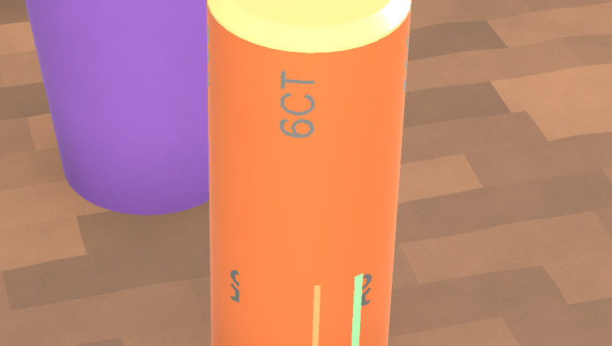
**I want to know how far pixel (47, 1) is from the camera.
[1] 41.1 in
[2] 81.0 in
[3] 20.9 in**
3

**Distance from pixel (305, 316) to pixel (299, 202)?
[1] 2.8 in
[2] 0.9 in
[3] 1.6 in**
3

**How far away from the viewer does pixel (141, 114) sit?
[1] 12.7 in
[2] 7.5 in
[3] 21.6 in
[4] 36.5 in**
3

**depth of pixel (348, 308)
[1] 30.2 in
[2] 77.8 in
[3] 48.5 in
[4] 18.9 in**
4

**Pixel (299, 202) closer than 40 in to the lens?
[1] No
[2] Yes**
2

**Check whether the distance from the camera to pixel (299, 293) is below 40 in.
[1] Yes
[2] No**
1

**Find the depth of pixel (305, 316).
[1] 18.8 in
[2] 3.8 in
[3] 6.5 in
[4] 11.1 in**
1

